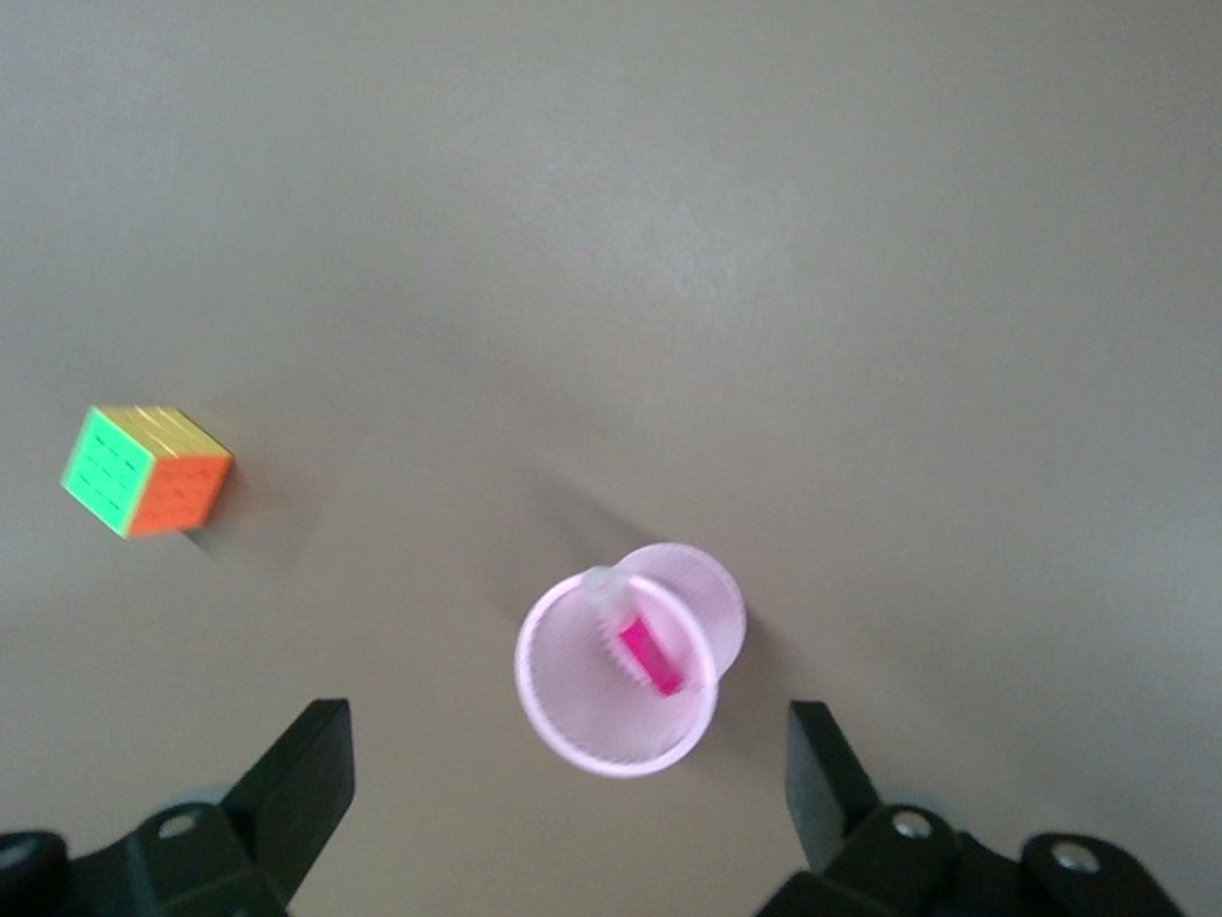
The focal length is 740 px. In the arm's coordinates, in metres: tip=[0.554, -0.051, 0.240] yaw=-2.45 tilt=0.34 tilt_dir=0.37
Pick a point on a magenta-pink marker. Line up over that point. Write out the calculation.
Magenta-pink marker: at (604, 587)
Going straight down, the gripper lands at: (746, 587)
Error right in the image ≈ -0.041 m
Error up in the image ≈ 0.015 m
Image right, in the arm's axes = (cos(yaw), sin(yaw)) = (cos(-2.45), sin(-2.45)) = (-0.770, -0.638)
Image up, in the arm's axes = (-sin(yaw), cos(yaw)) = (0.638, -0.770)
Move = error right × image right + error up × image up = -0.041 × (-0.770, -0.638) + 0.015 × (0.638, -0.770) = (0.041, 0.015) m
Goal = tip + move = (0.554, -0.051) + (0.041, 0.015) = (0.595, -0.036) m
Distance to move = √(0.041² + 0.015²) = 0.044 m
Already lined up (within 0.02 m)? 0.044 ≥ 0.02, so no
